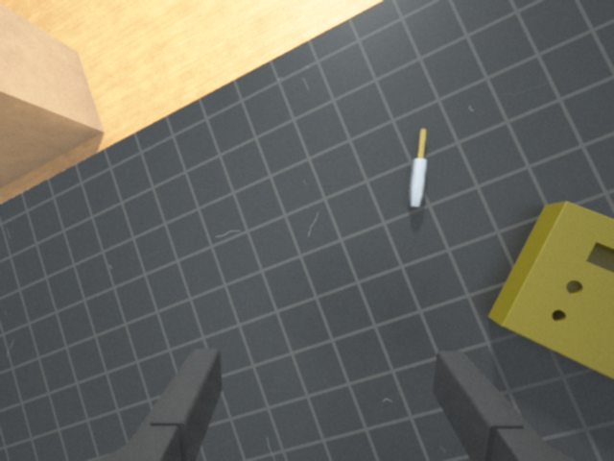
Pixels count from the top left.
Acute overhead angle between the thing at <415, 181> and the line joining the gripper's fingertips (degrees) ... 84
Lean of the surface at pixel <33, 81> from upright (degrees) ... 0
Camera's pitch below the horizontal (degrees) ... 78
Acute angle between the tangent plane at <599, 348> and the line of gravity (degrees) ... 90
